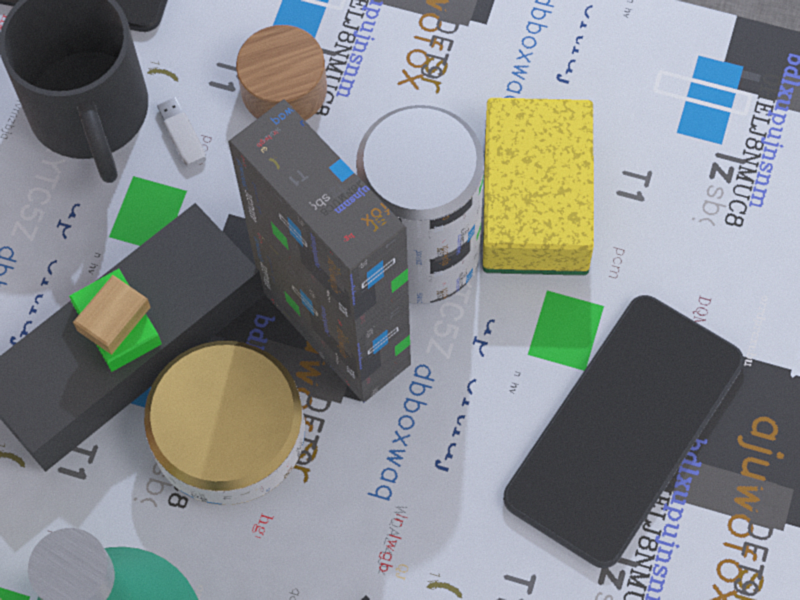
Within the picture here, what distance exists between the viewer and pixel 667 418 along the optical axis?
1.04 meters

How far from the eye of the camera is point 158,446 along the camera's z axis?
1.01 meters

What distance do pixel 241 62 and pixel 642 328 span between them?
27.7 cm

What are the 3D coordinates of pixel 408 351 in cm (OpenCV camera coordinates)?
(0.5, 2.8, 103.7)

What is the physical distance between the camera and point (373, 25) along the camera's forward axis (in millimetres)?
1142

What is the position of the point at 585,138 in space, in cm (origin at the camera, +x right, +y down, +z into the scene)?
(10.4, -9.1, 106.7)

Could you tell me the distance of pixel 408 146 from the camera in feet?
3.20

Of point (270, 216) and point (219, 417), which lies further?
point (219, 417)

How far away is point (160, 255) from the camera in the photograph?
41.29 inches

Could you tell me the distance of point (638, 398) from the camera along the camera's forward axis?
1.04 meters

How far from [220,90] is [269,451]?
0.792 ft

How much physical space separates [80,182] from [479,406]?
269 mm

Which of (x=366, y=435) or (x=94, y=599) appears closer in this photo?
(x=94, y=599)

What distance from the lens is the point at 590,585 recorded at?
39.79 inches

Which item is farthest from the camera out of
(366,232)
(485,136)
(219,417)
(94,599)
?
(485,136)

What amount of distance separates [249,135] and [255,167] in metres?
0.02

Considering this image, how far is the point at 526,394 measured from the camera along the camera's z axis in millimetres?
1052
